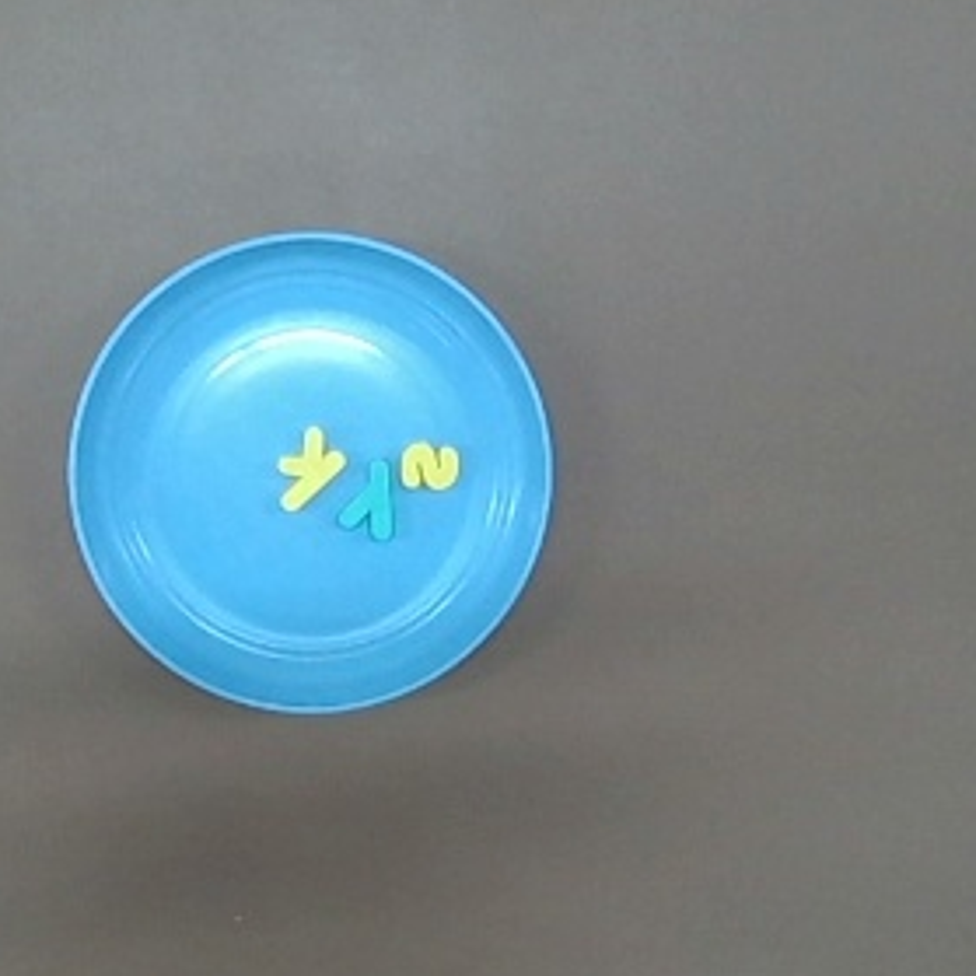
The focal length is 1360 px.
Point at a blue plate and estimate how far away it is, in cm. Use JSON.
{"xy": [211, 494], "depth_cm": 57.3}
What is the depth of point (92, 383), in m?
0.54
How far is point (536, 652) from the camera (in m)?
0.60
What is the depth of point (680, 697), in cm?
60.1
